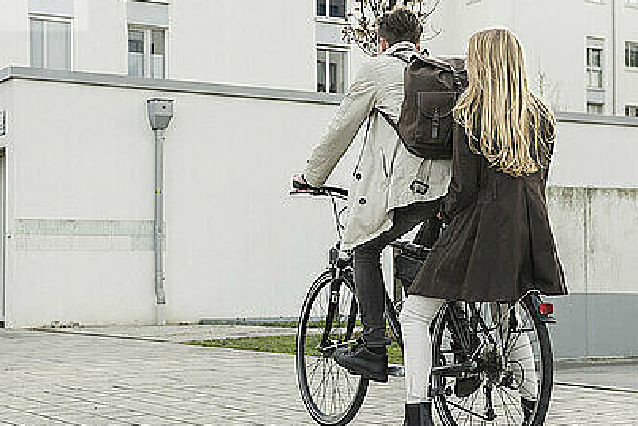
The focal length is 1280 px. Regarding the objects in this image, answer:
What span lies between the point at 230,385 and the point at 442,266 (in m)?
3.68

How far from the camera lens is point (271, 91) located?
21020 mm

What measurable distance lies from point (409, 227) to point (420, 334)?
51cm

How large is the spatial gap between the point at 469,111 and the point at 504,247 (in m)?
0.63

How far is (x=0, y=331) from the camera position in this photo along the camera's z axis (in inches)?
693

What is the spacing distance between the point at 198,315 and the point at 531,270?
49.0ft

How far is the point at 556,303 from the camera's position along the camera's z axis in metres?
11.2

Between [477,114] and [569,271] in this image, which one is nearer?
[477,114]

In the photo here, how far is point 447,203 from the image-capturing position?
5.72m

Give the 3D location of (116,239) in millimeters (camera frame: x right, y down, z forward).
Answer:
(-3105, 413, 19557)

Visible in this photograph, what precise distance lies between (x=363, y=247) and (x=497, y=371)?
0.89 m

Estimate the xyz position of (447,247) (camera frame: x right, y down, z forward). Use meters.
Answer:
(0.57, 0.16, 5.68)

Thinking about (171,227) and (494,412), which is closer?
(494,412)

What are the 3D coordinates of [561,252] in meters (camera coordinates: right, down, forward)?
(2.16, 0.35, 11.39)

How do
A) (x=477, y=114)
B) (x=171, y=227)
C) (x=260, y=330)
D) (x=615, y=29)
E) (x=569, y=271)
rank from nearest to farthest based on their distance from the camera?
(x=477, y=114)
(x=569, y=271)
(x=260, y=330)
(x=171, y=227)
(x=615, y=29)

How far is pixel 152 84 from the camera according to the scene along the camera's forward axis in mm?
19840

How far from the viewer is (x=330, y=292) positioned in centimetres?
667

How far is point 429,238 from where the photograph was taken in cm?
606

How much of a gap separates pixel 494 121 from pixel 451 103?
27cm

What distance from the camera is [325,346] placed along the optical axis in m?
6.76

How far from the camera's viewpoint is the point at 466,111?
5.66 meters

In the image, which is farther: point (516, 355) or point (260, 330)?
point (260, 330)

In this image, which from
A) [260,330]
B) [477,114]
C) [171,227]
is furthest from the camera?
[171,227]
